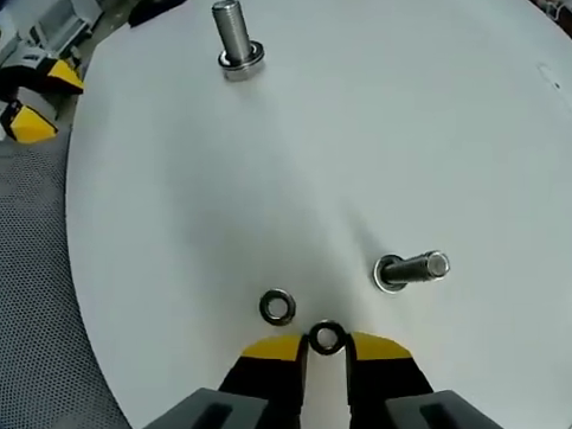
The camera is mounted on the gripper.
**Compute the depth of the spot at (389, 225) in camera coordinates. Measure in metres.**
Estimated at 0.131 metres.

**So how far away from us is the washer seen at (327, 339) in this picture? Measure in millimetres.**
Estimated at 118 millimetres.

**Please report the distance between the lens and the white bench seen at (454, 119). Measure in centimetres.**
Approximately 14.6 centimetres.

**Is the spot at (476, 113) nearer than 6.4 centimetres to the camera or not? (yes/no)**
No.

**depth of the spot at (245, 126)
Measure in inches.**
Estimated at 6.4 inches.

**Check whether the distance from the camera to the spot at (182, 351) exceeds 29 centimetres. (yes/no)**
No.

